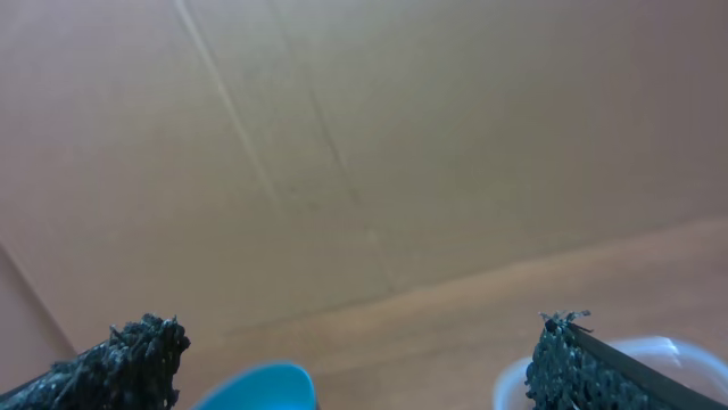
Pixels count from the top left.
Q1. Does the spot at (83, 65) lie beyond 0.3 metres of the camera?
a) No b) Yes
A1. b) Yes

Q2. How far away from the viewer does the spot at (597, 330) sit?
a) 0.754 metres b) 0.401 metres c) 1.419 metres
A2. b) 0.401 metres

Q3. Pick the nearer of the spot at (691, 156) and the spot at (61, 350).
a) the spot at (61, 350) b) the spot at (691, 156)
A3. b) the spot at (691, 156)

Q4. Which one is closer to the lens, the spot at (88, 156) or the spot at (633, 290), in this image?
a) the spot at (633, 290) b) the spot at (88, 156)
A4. a) the spot at (633, 290)

